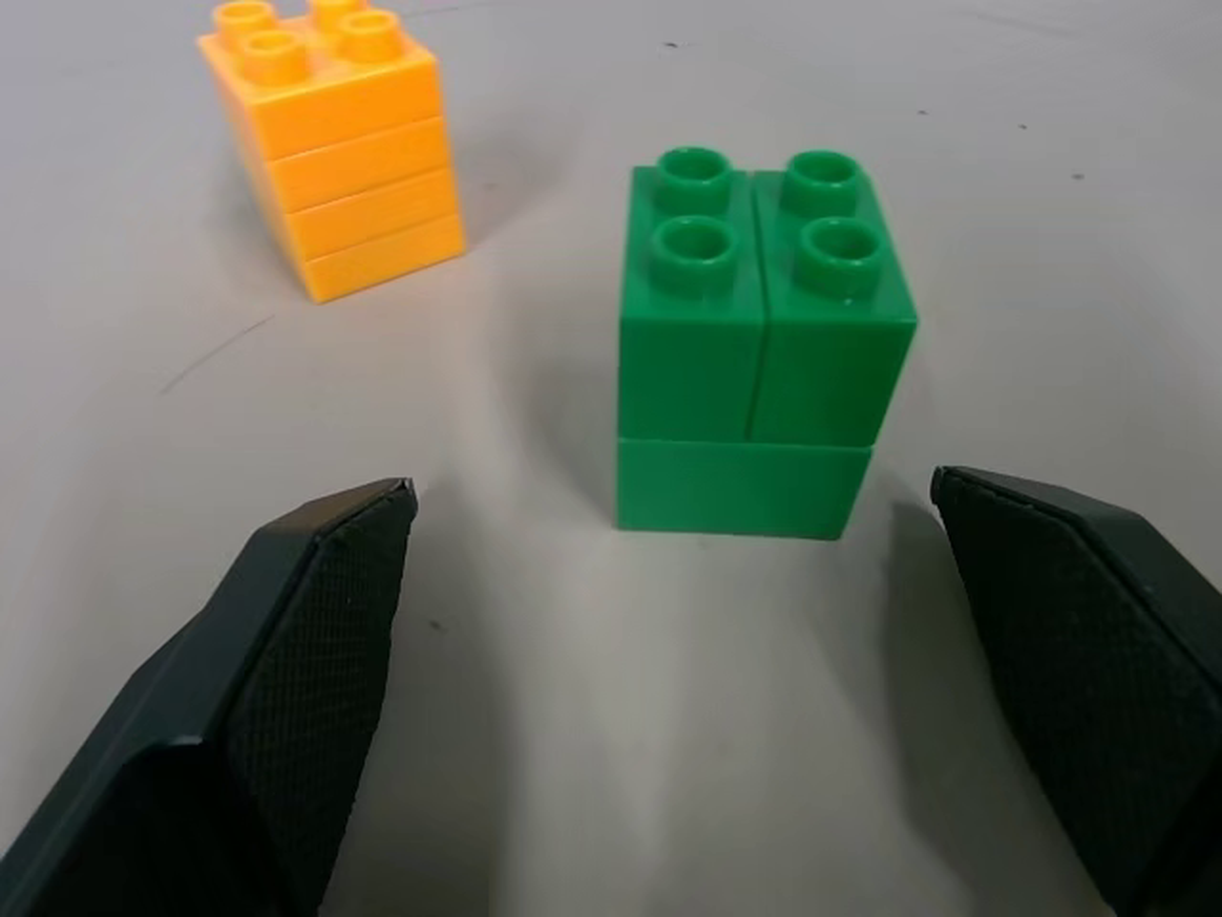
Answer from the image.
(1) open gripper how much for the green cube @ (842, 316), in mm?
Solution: I'd say 15mm.
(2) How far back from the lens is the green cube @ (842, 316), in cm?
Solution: 8.0cm from the camera.
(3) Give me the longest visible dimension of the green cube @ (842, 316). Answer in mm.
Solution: Approximately 36mm.
